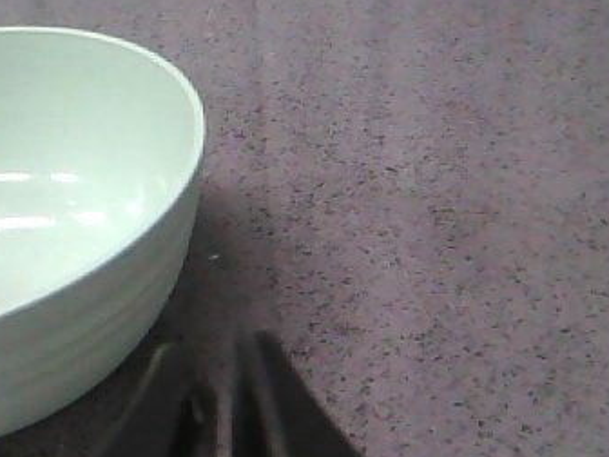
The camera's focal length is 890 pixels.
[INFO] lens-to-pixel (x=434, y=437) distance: 33 centimeters
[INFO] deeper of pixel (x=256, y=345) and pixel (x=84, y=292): Pixel (x=84, y=292)
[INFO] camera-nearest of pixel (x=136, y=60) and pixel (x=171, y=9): Pixel (x=136, y=60)
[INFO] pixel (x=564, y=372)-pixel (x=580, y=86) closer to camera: Pixel (x=564, y=372)
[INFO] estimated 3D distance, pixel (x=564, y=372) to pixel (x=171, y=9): 39 centimeters
